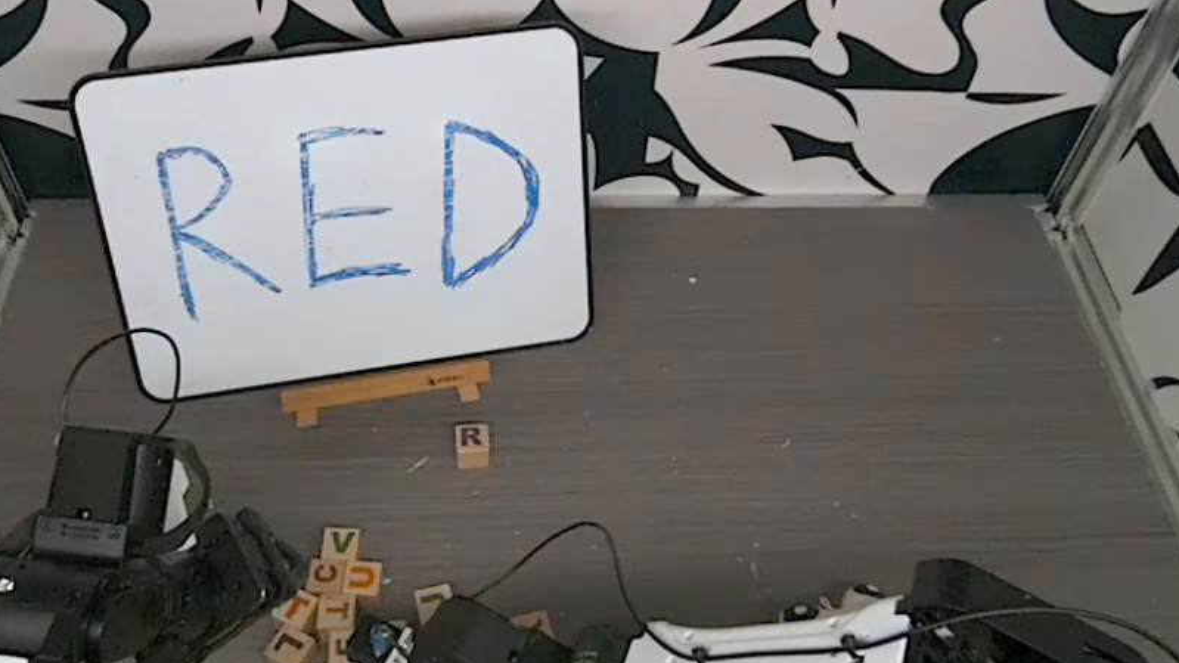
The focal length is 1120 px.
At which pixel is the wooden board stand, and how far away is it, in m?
(306, 402), 1.015 m
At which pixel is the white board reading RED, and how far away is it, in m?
(309, 217), 0.953 m
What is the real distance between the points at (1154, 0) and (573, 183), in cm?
60.3
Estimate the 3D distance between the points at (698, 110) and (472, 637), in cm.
69.5
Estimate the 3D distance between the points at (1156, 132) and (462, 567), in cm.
83.0
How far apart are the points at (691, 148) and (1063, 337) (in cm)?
42.8
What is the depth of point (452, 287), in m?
1.003
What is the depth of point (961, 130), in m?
1.207
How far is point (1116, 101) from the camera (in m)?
1.151
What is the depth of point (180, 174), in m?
0.921
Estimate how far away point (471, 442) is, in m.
1.010
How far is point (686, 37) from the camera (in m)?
1.119
